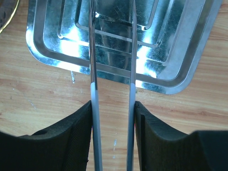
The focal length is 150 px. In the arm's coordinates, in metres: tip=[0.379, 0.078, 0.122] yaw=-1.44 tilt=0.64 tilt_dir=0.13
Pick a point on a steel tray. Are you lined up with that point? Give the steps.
Steel tray: at (185, 53)
Spot straight below the gripper: (117, 82)
Error right in the picture ~ 0.106 m
Error up in the picture ~ 0.047 m
Picture right, in the arm's axes = (cos(yaw), sin(yaw)) = (cos(-1.44), sin(-1.44)) = (0.130, -0.991)
Picture up, in the arm's axes = (-sin(yaw), cos(yaw)) = (0.991, 0.130)
Move = error right * picture right + error up * picture up = 0.106 * (0.130, -0.991) + 0.047 * (0.991, 0.130) = (0.060, -0.099) m
Target = tip + move = (0.379, 0.078) + (0.060, -0.099) = (0.439, -0.021) m
Distance to move = sqrt(0.060**2 + (-0.099)**2) = 0.116 m
Lined up (within 0.02 m)? 0.116 >= 0.02, so no
